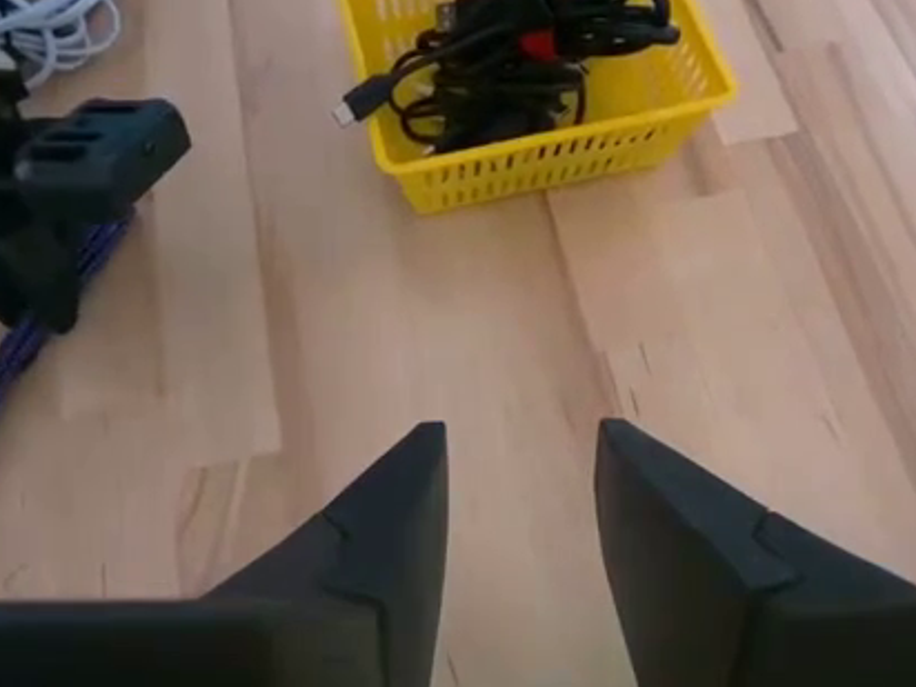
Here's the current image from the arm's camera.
The remaining forward travel before the fingers are even with the yellow basket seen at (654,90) is 10 in.
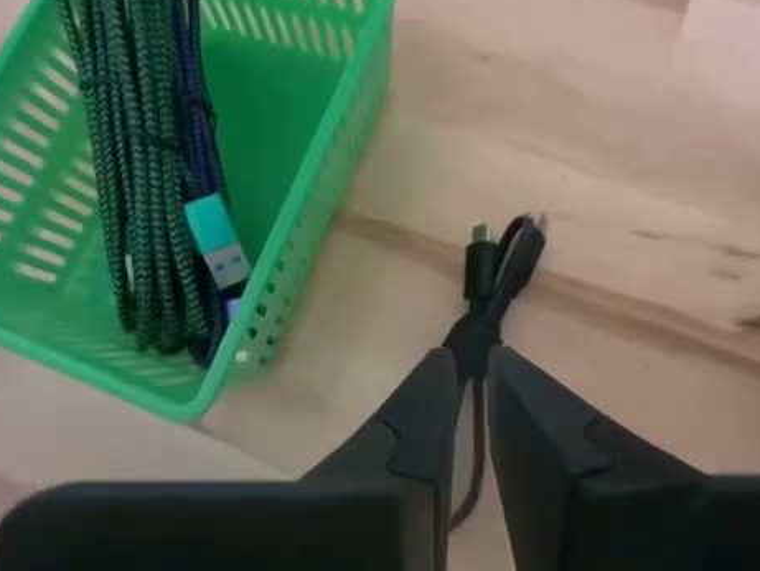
The remaining forward travel before the fingers are even with the green basket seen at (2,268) is 3 in.
